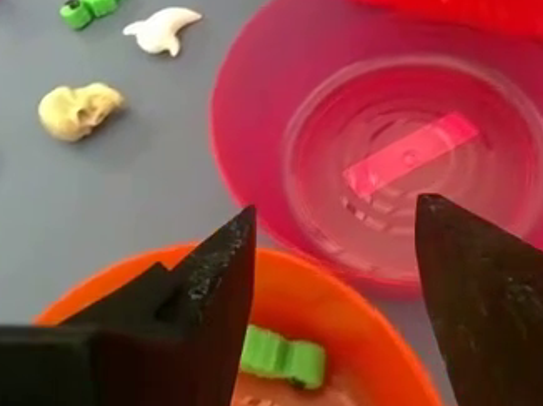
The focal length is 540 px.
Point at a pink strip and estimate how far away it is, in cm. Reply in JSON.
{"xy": [452, 130], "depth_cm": 19.4}
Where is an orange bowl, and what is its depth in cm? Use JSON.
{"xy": [310, 306], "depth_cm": 14.2}
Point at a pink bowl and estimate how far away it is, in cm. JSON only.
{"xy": [418, 79], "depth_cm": 20.7}
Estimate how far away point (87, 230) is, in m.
0.207
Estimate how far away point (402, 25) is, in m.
0.212
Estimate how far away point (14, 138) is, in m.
0.241
